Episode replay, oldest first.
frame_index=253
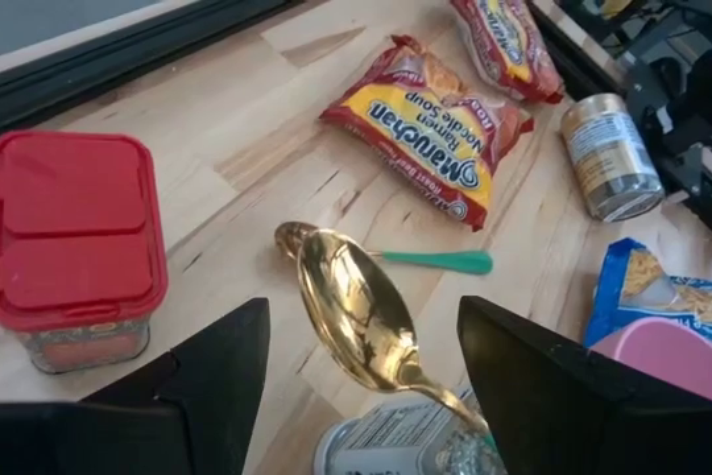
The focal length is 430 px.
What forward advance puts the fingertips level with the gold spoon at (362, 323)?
0.8 cm forward.
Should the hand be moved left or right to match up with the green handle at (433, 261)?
That's right.
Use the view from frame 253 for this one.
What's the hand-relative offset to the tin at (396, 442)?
Approximately 1.3 cm right, 6.6 cm down and 2.4 cm forward.
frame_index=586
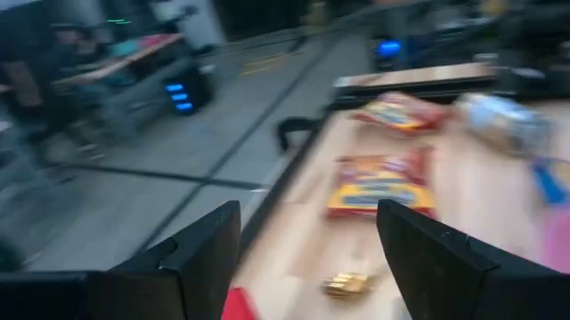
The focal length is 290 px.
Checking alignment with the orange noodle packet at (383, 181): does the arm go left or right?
The answer is right.
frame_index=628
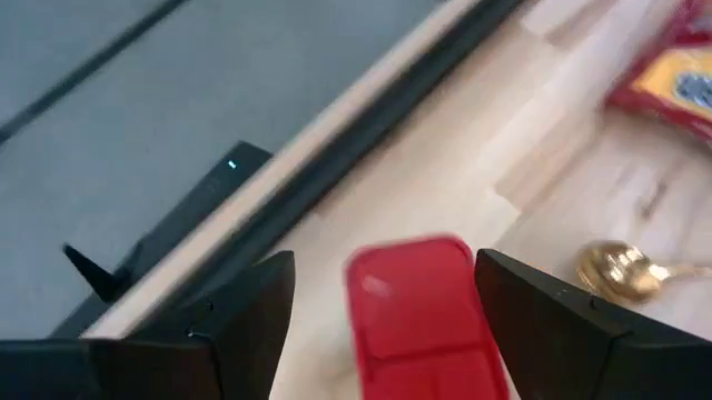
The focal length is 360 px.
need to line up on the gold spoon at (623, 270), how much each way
Slide 12.4 cm right and 3.8 cm down.
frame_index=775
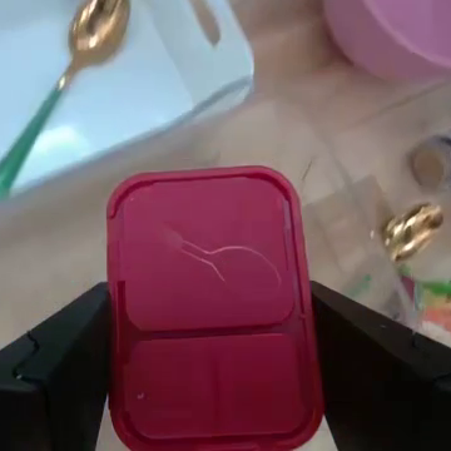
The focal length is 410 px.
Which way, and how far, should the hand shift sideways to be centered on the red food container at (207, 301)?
It comes to 0.3 cm left.
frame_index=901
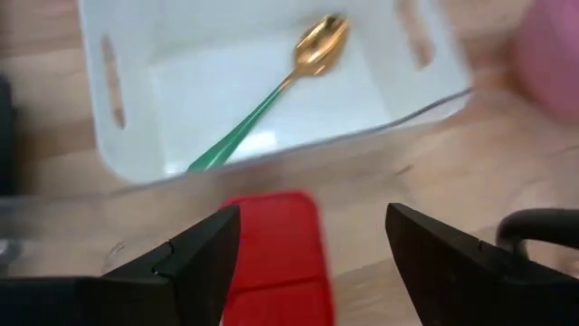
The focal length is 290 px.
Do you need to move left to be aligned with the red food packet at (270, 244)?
Yep
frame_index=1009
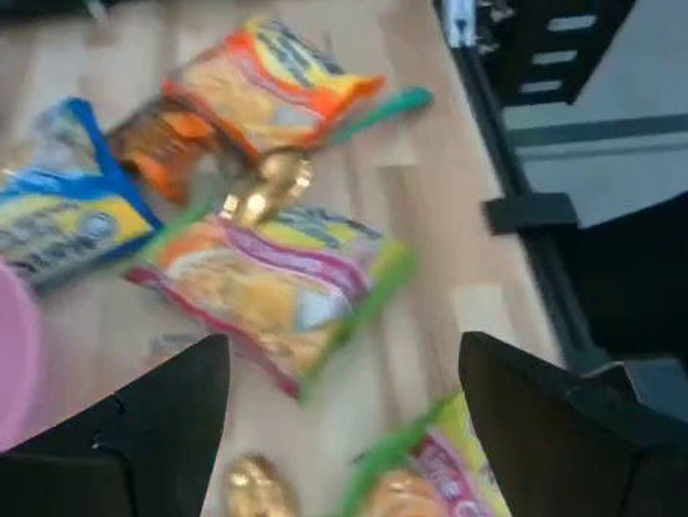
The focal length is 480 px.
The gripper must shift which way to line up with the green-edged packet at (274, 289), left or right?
Left, that's it.
